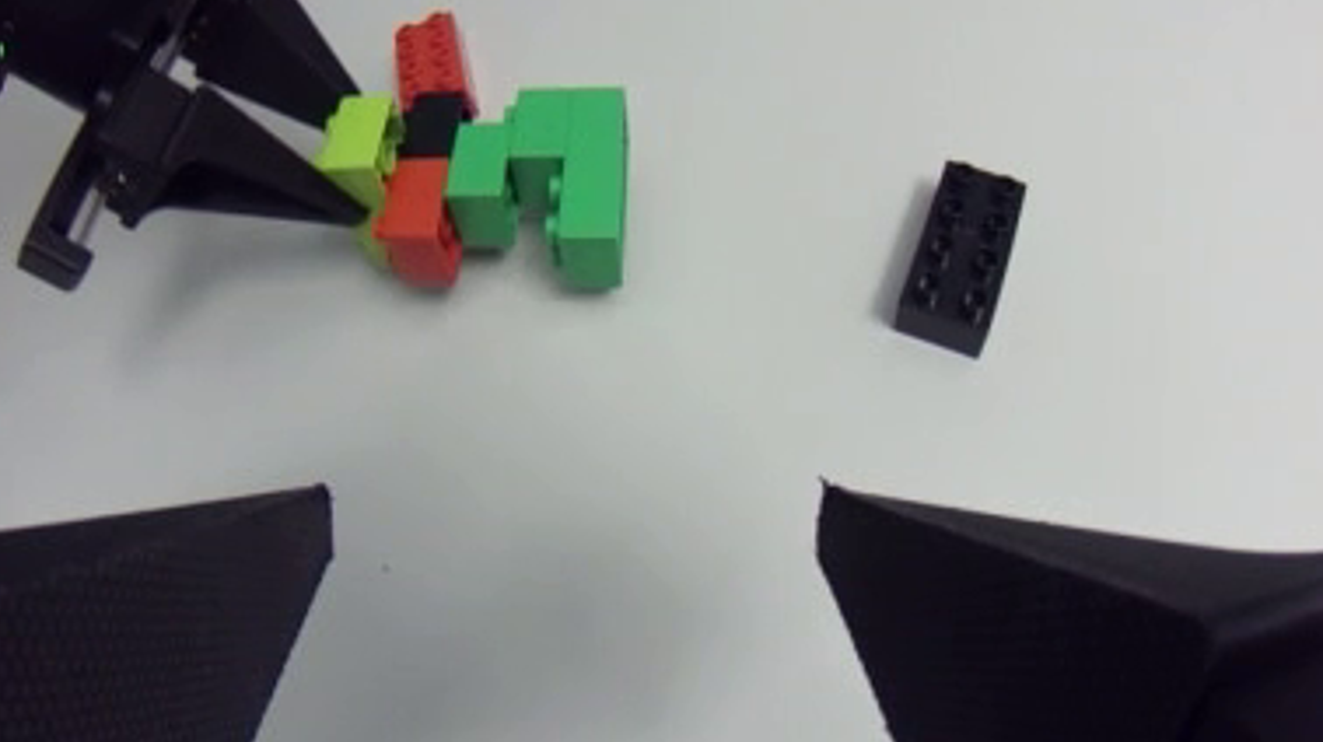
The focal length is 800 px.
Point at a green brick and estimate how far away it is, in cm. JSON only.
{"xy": [481, 197], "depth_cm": 26.3}
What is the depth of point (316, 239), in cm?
34.0
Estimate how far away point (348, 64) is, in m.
0.40
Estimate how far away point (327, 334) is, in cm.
31.1
